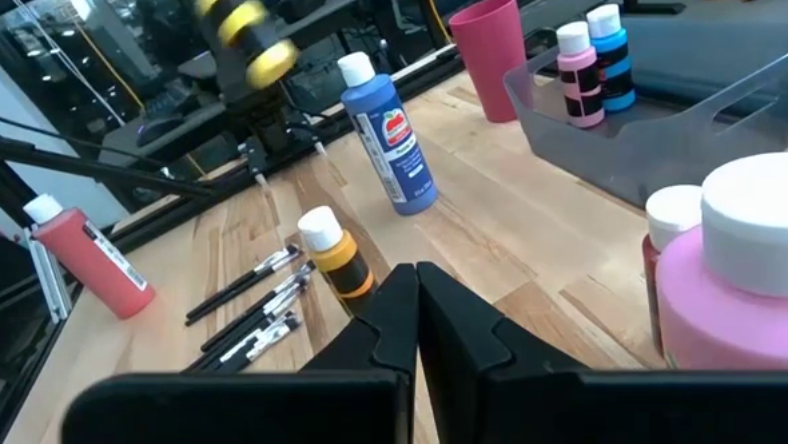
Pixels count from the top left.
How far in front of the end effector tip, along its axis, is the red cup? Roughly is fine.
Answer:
Roughly 40 centimeters
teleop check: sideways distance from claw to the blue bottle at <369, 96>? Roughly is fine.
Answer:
Left: 2 centimeters
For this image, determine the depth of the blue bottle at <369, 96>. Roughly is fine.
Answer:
Roughly 38 centimeters
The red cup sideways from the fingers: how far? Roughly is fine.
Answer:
Right: 10 centimeters
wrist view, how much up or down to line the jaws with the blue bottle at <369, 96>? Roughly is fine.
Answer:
Up: 1 centimeter
